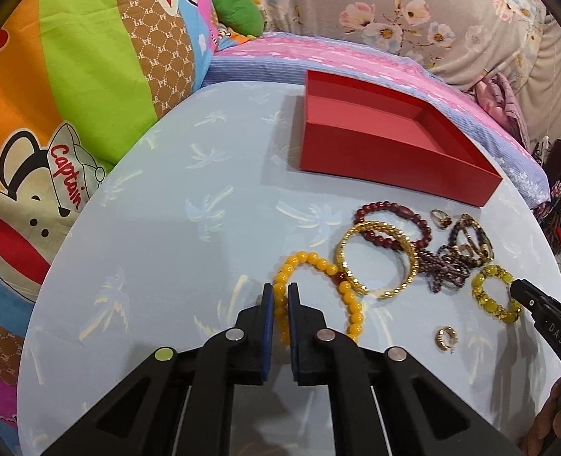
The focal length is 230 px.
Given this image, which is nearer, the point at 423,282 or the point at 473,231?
the point at 423,282

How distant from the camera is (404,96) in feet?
1.061

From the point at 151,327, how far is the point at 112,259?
63 millimetres

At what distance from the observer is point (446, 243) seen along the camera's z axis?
16.9 centimetres

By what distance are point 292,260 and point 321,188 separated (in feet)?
0.264

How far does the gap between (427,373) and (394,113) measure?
432 mm

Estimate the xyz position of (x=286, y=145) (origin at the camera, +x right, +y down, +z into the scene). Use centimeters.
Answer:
(0.6, -8.9, 23.8)

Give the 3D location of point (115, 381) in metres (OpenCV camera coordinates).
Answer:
(-0.095, 0.088, 0.085)

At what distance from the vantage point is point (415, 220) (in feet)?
0.592

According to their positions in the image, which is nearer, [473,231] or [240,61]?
[473,231]

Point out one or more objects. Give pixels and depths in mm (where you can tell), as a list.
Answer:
- gold bangle (378, 264)
- open red box (378, 136): 168 mm
- colourful cartoon quilt (55, 99)
- dark red bead bracelet (393, 215)
- orange bead bracelet (314, 264)

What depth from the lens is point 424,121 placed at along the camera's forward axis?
335 mm

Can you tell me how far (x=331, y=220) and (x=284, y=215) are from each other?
0.118ft

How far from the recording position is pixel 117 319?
4.30 inches

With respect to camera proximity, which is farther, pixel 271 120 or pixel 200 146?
pixel 271 120

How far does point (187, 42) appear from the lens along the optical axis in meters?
0.287

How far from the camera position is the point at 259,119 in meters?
0.274

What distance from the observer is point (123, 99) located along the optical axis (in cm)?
20.5
